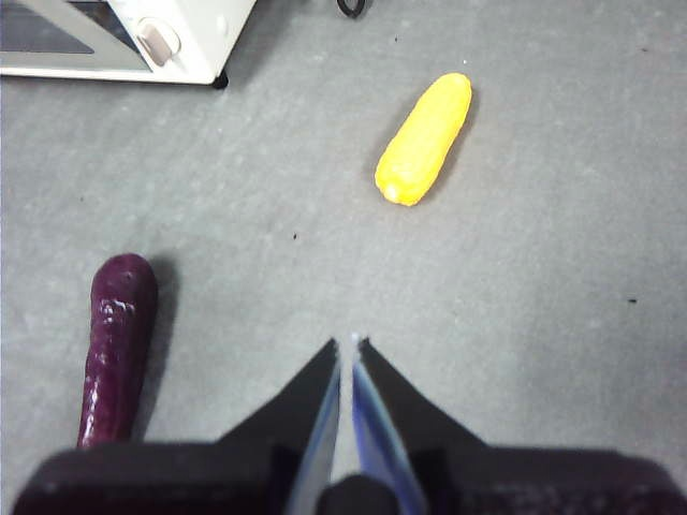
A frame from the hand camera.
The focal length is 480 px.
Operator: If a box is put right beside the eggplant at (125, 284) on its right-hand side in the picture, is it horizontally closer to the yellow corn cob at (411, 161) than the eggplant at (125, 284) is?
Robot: Yes.
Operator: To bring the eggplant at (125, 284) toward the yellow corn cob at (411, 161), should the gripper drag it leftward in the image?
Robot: No.
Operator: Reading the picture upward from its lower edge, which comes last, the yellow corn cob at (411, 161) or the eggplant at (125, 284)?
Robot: The yellow corn cob.
